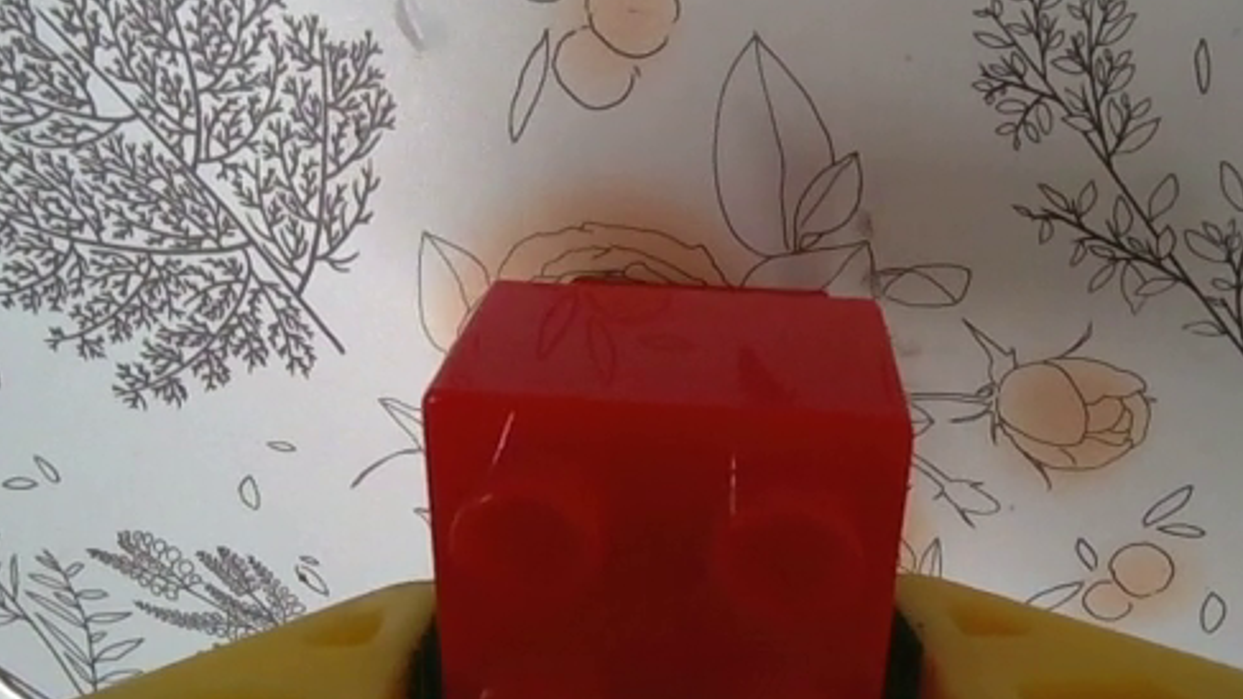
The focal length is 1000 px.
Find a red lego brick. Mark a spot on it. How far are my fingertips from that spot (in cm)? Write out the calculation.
Where the fingertips would meet: pixel (666, 623), depth ≈ 9.3 cm
Red lego brick: pixel (664, 468), depth ≈ 7.2 cm
Ahead = object depth - fingertip depth = 7.2 - 9.3 = -2.1 cm
Right of the fingertips ≈ 0.0 cm
Down from the fingertips ≈ -2.0 cm
Straight-line distance = sqrt(ahead^2 + right^2 + down^2) = sqrt((-2.1)^2 + 0.0^2 + (-2.0)^2) = 2.9 cm
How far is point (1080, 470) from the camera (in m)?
0.126
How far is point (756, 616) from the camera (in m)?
0.073
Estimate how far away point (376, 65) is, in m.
0.115
